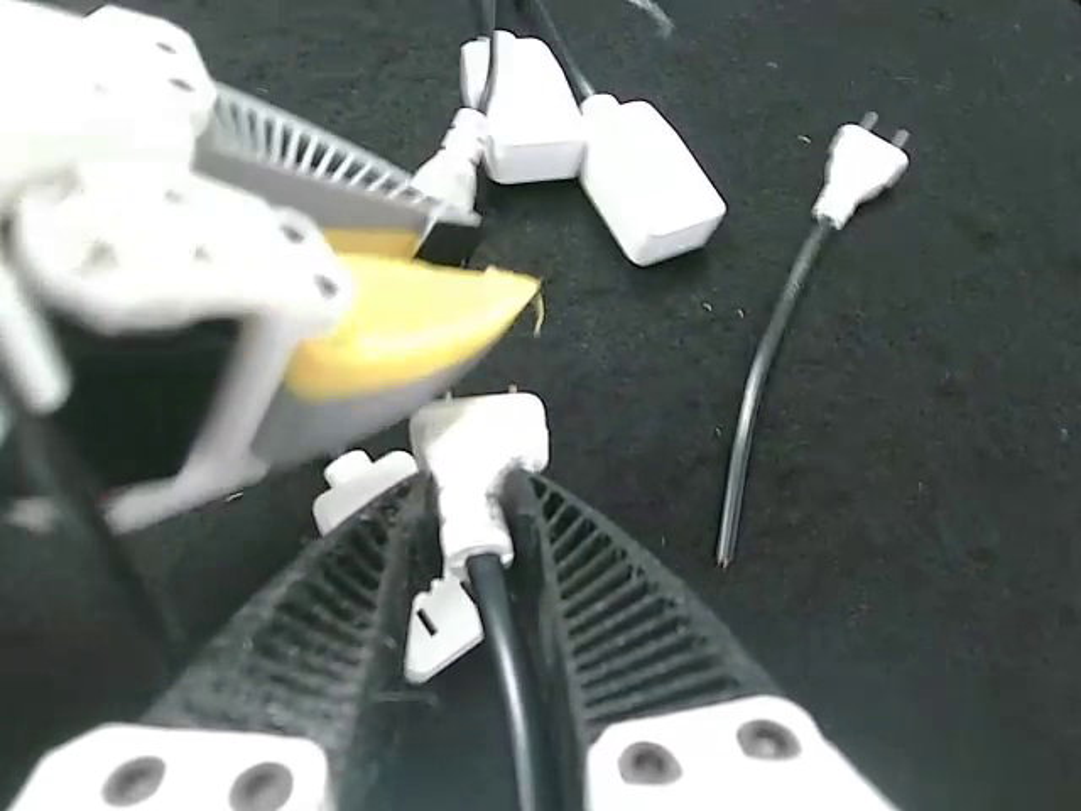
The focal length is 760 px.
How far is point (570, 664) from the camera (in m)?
0.088
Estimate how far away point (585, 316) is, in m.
0.234
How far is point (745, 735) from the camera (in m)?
0.079
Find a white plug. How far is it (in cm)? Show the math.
Position in the image: (651, 193)
Edges: (588, 98), (690, 251)
Apparent span = sqrt((690 - 588)^2 + (251 - 98)^2) = 184 px
True span: about 6.0 cm
Depth = focal length * true span / apparent span = 760 * 6.0 / 184 = 24.8 cm
